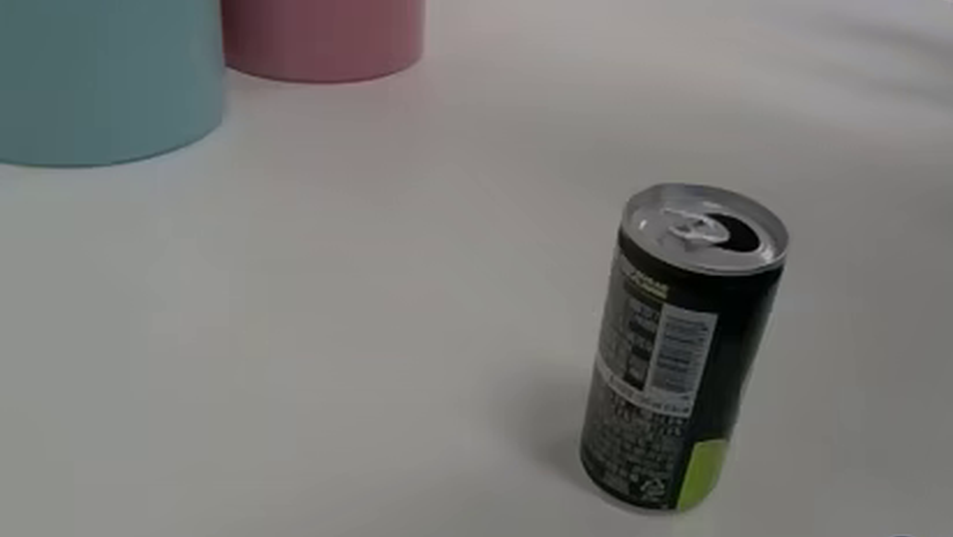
<question>Which side should I shove the light blue bin at (109, 5) from, right or left, so it slides out of the frame across the more distant side edge?</question>
<answer>Left</answer>
<question>If the camera swivels sideways, in which direction, right or left, does the light blue bin at (109, 5) get centred before it is lost?</question>
<answer>Left</answer>
